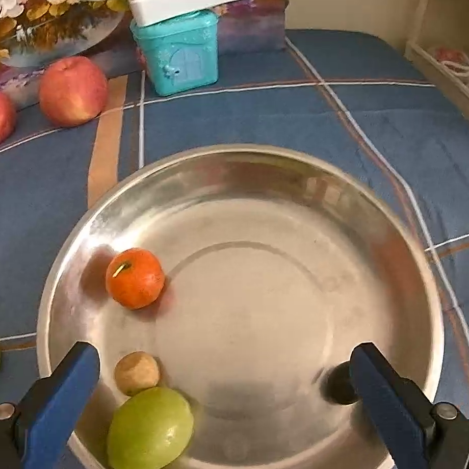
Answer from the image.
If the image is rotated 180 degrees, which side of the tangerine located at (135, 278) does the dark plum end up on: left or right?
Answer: left
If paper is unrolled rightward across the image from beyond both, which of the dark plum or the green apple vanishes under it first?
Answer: the green apple
